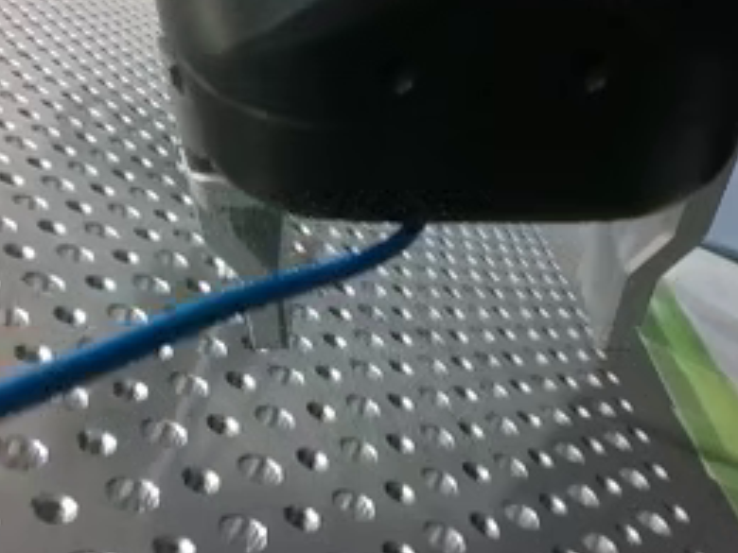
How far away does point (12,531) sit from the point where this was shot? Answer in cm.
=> Estimated at 13 cm.
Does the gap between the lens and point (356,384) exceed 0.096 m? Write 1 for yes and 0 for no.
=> 1
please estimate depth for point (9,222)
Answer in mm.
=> Maybe 221 mm.
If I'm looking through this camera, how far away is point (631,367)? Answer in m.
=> Roughly 0.32 m from the viewpoint.
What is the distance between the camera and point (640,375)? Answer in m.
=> It's 0.32 m away.
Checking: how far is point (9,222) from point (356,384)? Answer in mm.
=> 97 mm
